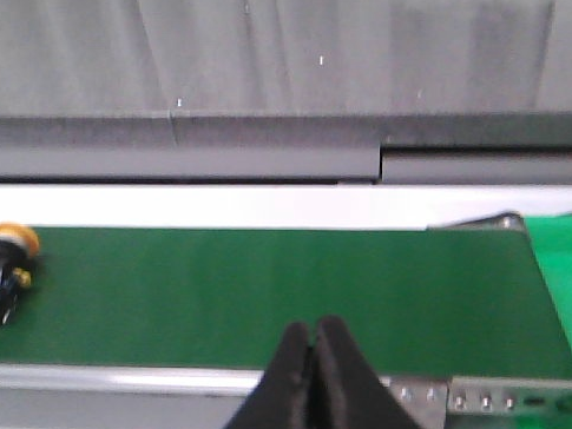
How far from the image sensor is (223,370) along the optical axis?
1.166 ft

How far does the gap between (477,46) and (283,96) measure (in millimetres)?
273

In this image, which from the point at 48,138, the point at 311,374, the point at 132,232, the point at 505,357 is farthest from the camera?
the point at 48,138

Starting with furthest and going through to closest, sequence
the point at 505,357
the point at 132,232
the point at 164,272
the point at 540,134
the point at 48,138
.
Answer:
the point at 48,138 > the point at 540,134 > the point at 132,232 > the point at 164,272 > the point at 505,357

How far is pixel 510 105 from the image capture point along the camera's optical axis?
57.2 cm

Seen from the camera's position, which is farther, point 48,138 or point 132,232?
point 48,138

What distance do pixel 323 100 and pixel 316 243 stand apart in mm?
214

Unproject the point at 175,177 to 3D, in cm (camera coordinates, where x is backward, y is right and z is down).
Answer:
(-66.6, -12.6, -4.2)

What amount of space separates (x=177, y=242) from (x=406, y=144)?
262 millimetres

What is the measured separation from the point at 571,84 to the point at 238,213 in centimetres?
37.6

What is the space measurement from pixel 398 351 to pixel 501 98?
1.127ft

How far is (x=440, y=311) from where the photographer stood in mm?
380

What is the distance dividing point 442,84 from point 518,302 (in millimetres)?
315

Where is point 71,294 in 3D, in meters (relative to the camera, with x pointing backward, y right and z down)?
(-0.421, -0.152, 0.056)

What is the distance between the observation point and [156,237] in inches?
18.53

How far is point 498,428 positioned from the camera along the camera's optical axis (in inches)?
15.16

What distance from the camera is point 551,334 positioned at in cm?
35.7

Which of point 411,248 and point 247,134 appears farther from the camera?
point 247,134

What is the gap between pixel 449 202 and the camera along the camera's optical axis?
601 mm

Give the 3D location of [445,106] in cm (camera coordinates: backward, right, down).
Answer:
(-57.9, 16.0, -10.9)

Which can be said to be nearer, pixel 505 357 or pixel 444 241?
pixel 505 357

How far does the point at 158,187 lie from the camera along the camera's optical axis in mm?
665

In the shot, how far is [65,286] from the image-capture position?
0.428m
